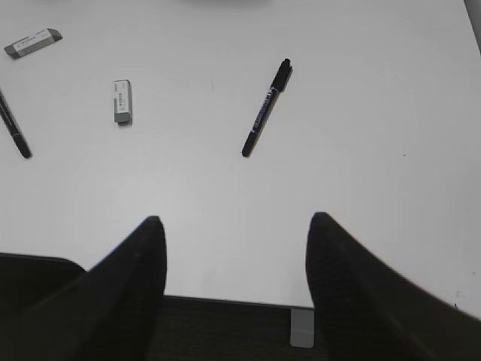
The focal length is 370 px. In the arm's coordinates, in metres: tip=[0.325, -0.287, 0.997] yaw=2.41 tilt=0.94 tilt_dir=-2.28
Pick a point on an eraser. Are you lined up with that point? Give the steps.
Eraser: at (46, 37)
Going straight down, the gripper lands at: (243, 321)
Error right in the image ≈ -0.226 m
Error up in the image ≈ 0.318 m
Image right, in the arm's axes = (cos(yaw), sin(yaw)) = (cos(2.41), sin(2.41)) = (-0.744, 0.668)
Image up, in the arm's axes = (-sin(yaw), cos(yaw)) = (-0.668, -0.744)
Move = error right * image right + error up * image up = -0.226 * (-0.744, 0.668) + 0.318 * (-0.668, -0.744) = (-0.044, -0.388) m
Target = tip + move = (0.325, -0.287) + (-0.044, -0.388) = (0.281, -0.675) m
Distance to move = sqrt((-0.044)^2 + (-0.388)^2) = 0.390 m
Lined up (within 0.02 m)? 0.390 >= 0.02, so no
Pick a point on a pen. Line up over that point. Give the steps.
Pen: at (279, 82)
Going straight down, the gripper lands at: (243, 321)
Error right in the image ≈ 0.046 m
Error up in the image ≈ 0.245 m
Image right, in the arm's axes = (cos(yaw), sin(yaw)) = (cos(2.41), sin(2.41)) = (-0.744, 0.668)
Image up, in the arm's axes = (-sin(yaw), cos(yaw)) = (-0.668, -0.744)
Move = error right * image right + error up * image up = 0.046 * (-0.744, 0.668) + 0.245 * (-0.668, -0.744) = (-0.198, -0.152) m
Target = tip + move = (0.325, -0.287) + (-0.198, -0.152) = (0.127, -0.439) m
Distance to move = sqrt((-0.198)^2 + (-0.152)^2) = 0.250 m
Lined up already (within 0.02 m)? 0.250 >= 0.02, so no
